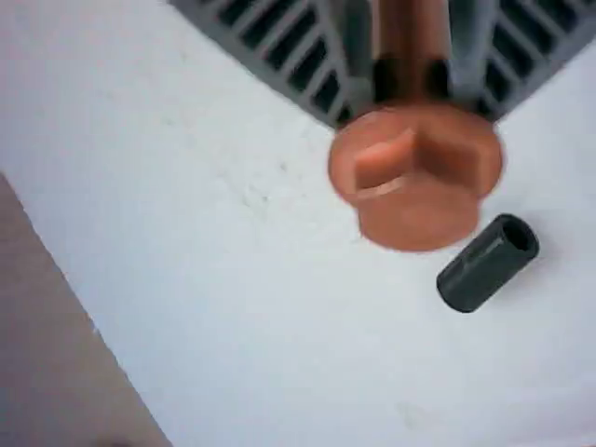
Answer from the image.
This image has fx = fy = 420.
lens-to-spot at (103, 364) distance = 23.0 centimetres
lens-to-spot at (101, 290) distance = 24.3 centimetres
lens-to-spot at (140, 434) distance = 22.4 centimetres
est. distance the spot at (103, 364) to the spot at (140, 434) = 4.2 centimetres
